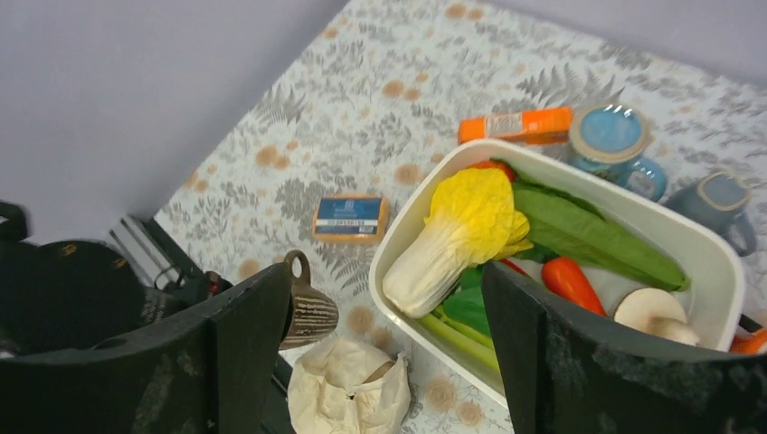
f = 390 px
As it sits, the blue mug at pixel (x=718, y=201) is 8.8 cm tall.
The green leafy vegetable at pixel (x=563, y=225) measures 6.0 cm across.
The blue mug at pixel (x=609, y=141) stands 11.4 cm high.
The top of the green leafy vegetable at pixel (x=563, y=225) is 7.3 cm above the table.
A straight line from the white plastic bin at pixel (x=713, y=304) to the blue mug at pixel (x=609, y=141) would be 20.3 cm long.
